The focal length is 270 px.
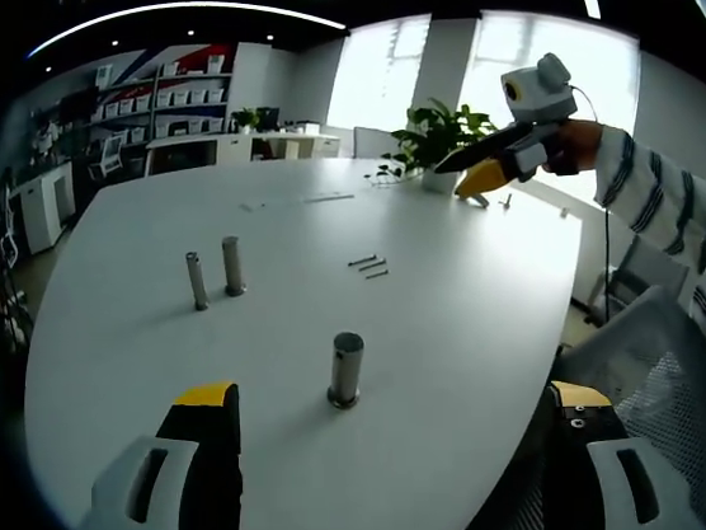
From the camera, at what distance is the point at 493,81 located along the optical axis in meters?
1.982

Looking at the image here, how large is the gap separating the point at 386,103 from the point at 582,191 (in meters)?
2.622

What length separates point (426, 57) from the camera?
2.374 m

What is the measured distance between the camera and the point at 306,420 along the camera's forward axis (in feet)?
0.576

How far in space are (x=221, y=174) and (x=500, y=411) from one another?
93.2 cm

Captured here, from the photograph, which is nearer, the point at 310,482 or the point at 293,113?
the point at 310,482

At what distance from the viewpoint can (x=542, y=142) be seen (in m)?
0.188

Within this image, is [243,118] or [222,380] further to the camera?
[243,118]

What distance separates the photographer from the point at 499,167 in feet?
0.605

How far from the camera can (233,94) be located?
155.48 inches

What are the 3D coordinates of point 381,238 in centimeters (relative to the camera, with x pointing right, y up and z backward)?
(5.1, 4.8, -48.3)

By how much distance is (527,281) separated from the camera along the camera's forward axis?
0.415 metres

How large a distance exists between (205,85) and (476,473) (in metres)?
5.675

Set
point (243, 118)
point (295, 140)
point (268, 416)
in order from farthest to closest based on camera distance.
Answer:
1. point (295, 140)
2. point (243, 118)
3. point (268, 416)

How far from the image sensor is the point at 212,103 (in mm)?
3731

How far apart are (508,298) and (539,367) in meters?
0.144

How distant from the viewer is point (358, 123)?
3564mm

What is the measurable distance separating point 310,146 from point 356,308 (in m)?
3.191

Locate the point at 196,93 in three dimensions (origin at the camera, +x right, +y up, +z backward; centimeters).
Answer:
(-288.2, 297.5, -343.3)

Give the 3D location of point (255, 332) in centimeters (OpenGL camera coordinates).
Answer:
(-9.7, -6.5, -24.7)

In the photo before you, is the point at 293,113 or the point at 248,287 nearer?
the point at 248,287

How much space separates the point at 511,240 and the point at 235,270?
630 millimetres

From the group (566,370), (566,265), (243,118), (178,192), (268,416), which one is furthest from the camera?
(243,118)
